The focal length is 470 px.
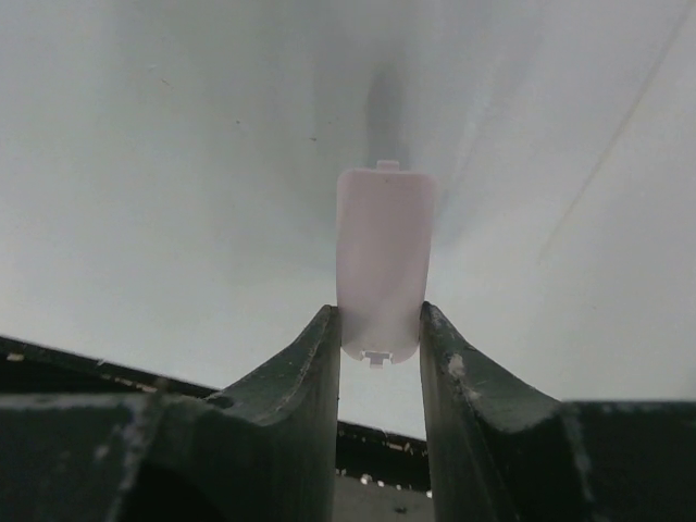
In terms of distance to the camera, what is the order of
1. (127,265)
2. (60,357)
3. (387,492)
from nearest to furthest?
(127,265), (60,357), (387,492)

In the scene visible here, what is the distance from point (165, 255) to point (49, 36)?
0.234 feet

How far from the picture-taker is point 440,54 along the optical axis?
0.133 m

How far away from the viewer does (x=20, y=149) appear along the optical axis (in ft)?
0.504

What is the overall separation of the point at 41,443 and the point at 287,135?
0.123m

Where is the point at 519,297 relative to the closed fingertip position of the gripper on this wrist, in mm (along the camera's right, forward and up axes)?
(52, 18, 4)

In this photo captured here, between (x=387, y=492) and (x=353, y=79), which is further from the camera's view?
(x=387, y=492)

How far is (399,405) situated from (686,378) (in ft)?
0.388

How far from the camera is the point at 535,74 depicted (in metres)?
0.133

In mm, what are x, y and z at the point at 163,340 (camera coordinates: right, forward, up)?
(-70, 185, -31)

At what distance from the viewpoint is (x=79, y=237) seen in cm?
16.6

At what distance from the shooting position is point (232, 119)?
0.475ft

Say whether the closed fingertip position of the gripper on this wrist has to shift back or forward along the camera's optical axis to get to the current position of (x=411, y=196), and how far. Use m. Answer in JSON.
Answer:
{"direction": "back", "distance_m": 0.019}

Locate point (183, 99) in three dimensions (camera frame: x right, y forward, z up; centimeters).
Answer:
(-4.9, 14.3, 4.8)

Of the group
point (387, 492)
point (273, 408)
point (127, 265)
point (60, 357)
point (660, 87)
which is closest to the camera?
point (273, 408)

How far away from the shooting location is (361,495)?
21.7 centimetres

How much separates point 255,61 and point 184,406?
0.401 feet

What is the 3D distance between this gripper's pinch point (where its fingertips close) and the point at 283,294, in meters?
0.042

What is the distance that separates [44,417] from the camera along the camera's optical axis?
35 millimetres

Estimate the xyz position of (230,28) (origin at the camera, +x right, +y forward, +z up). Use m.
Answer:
(-0.033, 0.134, 0.065)

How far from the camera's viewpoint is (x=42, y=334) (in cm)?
18.7

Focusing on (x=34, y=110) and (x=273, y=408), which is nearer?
(x=273, y=408)

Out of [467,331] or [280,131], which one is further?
[467,331]

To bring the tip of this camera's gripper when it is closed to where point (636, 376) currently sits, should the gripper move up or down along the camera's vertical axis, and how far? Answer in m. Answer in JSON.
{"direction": "down", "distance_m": 0.029}

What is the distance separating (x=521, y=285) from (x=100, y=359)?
0.542 feet

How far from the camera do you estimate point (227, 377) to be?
0.628 feet

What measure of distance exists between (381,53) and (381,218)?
0.047 metres
